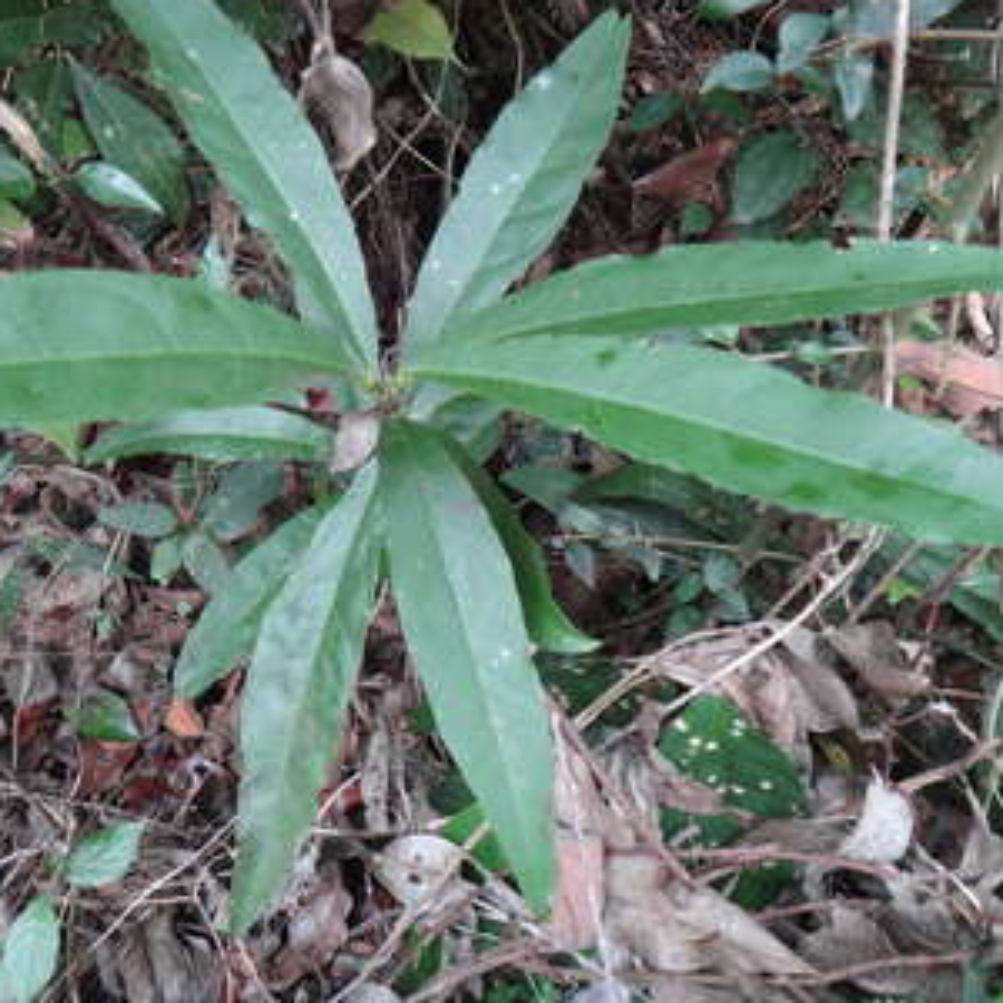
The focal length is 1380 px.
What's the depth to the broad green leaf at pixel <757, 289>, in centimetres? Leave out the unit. 30.3
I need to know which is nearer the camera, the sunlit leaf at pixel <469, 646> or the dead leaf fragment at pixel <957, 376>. sunlit leaf
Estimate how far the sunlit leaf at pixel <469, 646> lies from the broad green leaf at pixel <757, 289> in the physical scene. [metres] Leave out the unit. 0.104
